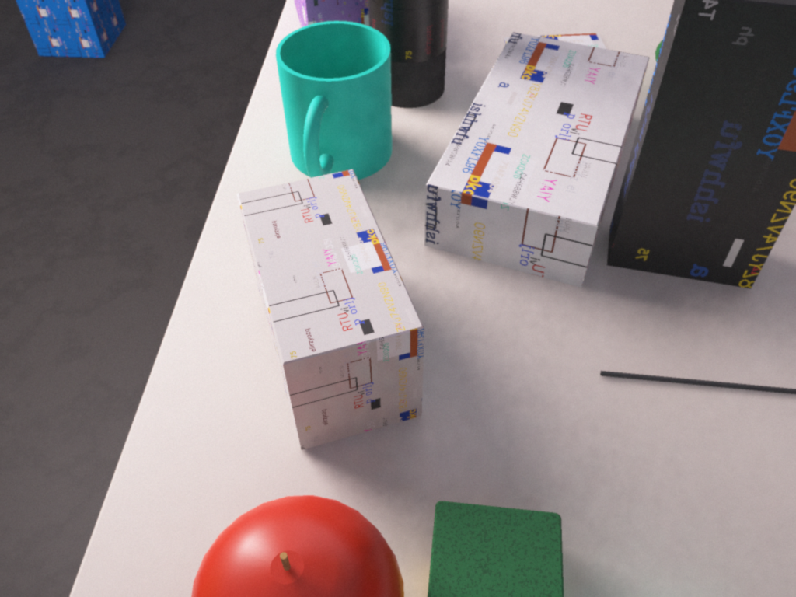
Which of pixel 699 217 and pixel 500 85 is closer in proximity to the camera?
pixel 699 217

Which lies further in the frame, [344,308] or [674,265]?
[674,265]

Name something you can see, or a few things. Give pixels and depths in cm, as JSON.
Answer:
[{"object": "mug", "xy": [336, 100], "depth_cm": 46.8}]

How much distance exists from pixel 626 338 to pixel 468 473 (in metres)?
0.13

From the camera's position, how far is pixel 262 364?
41.3cm

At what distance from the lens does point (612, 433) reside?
381 mm

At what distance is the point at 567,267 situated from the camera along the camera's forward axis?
441 mm

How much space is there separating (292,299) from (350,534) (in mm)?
118

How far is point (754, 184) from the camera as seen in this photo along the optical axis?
39.2 cm

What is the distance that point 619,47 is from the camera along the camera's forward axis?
638 mm

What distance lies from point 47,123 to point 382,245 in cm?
161.0

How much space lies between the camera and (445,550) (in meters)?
0.31

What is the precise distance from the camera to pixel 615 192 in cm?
50.9

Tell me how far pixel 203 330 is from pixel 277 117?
21.7cm

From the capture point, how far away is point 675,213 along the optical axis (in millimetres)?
419

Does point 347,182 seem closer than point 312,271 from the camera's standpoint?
No

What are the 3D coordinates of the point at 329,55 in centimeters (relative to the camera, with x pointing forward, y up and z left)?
(52.4, 17.5, 5.0)

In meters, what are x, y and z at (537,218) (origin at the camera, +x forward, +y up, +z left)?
(0.423, 0.046, -0.081)
